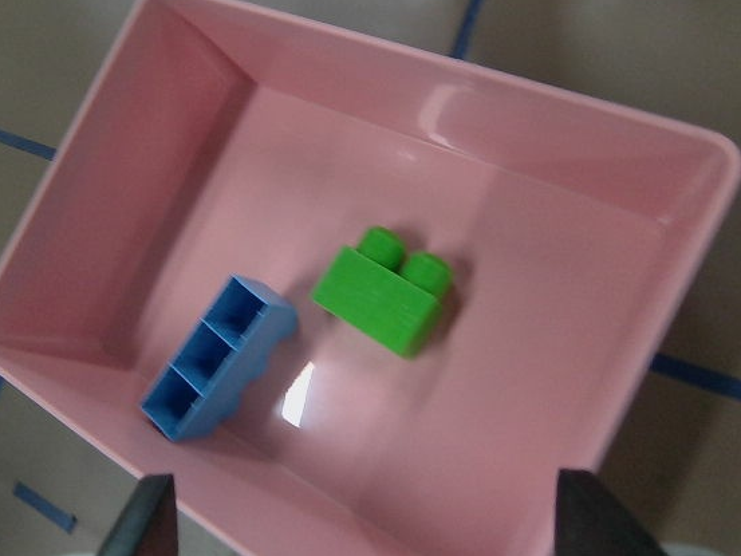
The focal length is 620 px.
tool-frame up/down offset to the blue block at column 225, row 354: 23 mm down
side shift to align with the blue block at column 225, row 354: 67 mm left
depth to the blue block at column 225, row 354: 378 mm
